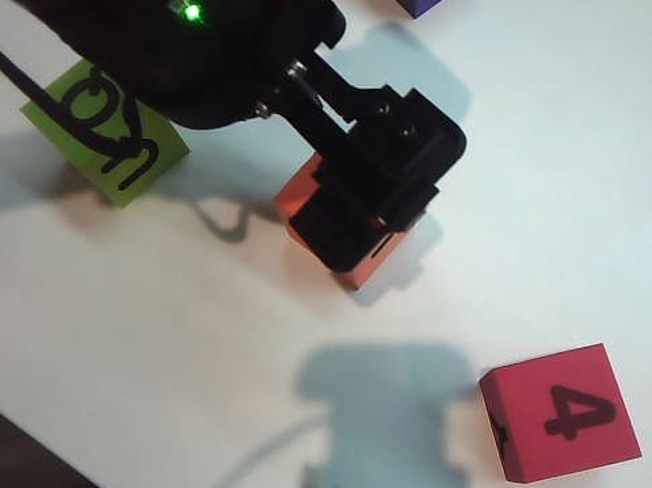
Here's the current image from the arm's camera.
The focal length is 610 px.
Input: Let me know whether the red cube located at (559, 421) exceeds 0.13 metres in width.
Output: No.
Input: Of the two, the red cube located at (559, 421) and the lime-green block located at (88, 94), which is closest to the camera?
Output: The red cube.
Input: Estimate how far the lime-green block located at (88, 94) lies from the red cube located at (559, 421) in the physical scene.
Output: 0.279 metres.
